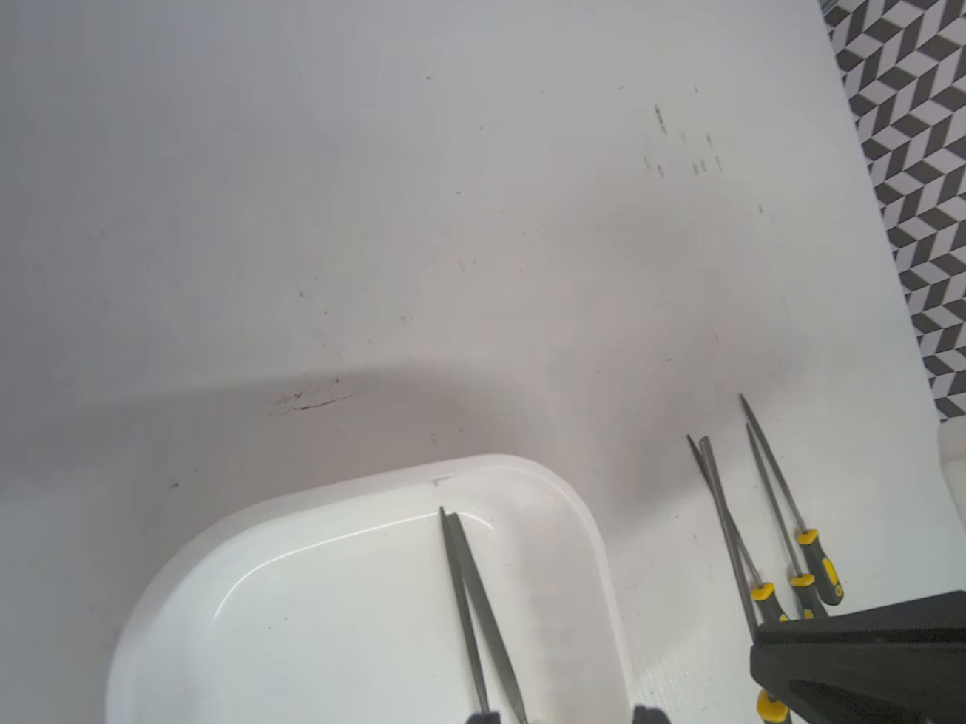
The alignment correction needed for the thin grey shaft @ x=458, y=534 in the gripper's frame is 1.4 inches left and 3.1 inches down.
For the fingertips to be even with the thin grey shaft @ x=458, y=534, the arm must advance 5.9 inches.
